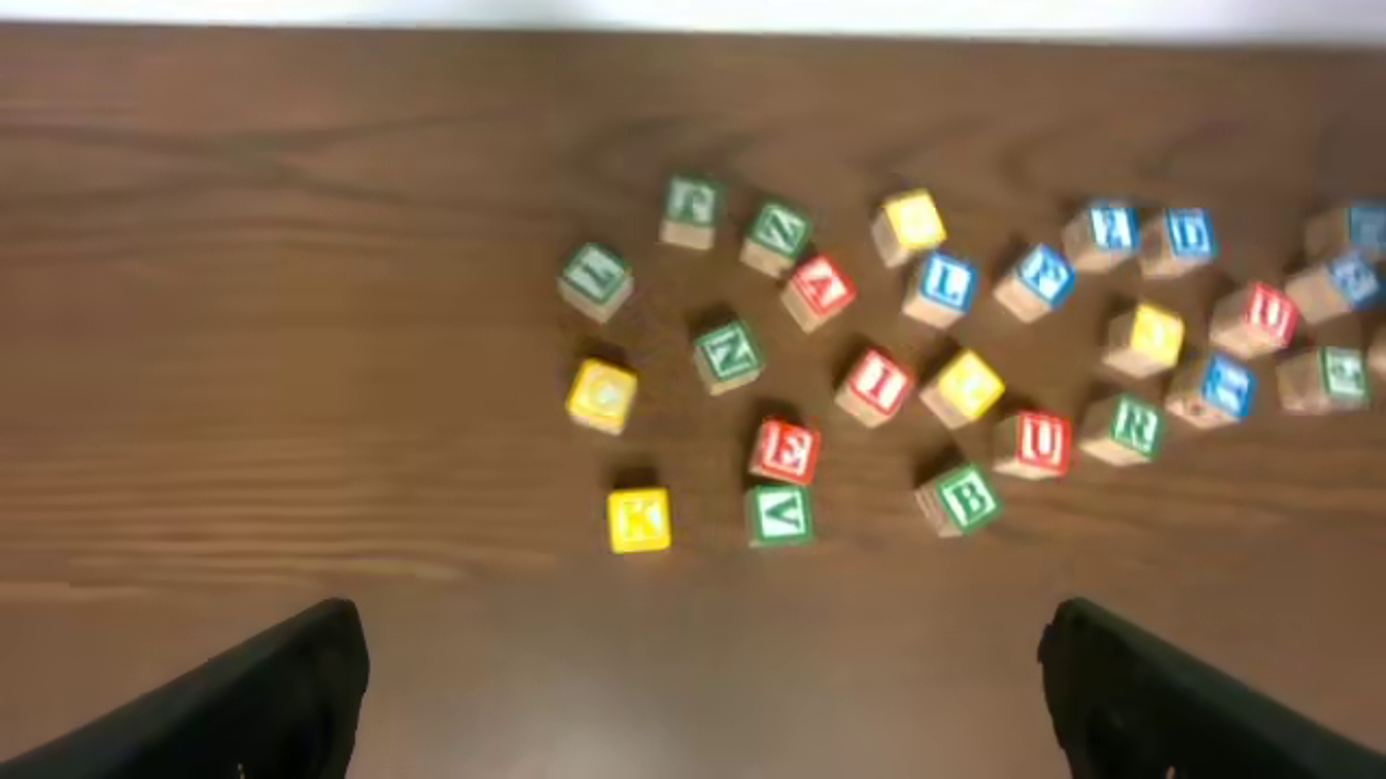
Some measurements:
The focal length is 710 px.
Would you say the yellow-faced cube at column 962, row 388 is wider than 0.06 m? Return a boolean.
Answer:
false
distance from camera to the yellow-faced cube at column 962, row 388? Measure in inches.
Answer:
around 15.9 in
